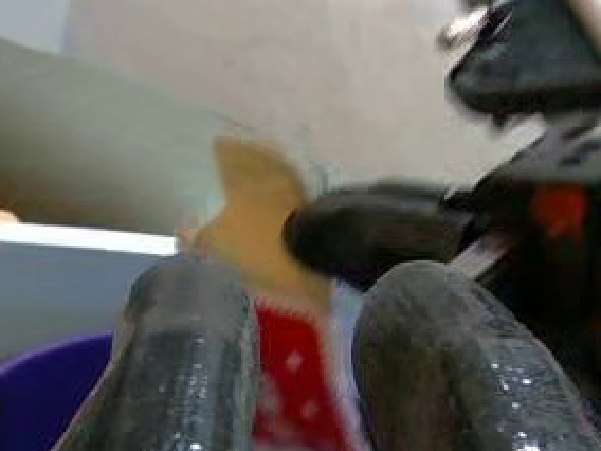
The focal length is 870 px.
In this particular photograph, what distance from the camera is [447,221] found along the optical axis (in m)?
0.199

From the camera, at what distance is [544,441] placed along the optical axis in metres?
0.066

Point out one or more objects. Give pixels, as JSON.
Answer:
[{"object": "red-and-white wrapper", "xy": [295, 386]}]

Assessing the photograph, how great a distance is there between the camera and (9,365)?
48.5 cm

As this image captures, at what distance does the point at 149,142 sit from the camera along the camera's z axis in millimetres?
899

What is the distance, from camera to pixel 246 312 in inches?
3.73

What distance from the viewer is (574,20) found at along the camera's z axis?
0.151 m

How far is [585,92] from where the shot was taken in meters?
0.139

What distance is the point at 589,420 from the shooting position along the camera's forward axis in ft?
0.231
